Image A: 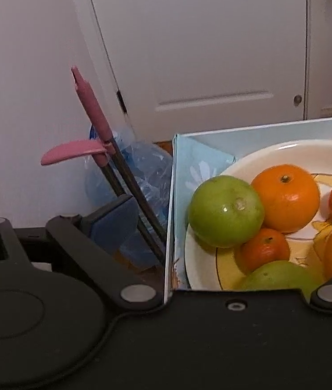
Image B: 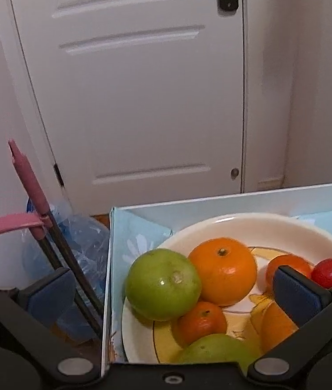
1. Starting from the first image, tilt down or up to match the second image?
up
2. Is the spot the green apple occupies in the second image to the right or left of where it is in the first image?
left
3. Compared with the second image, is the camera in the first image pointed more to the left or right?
left
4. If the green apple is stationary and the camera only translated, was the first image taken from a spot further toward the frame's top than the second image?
no
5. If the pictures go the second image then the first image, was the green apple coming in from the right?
no
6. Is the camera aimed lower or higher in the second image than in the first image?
higher
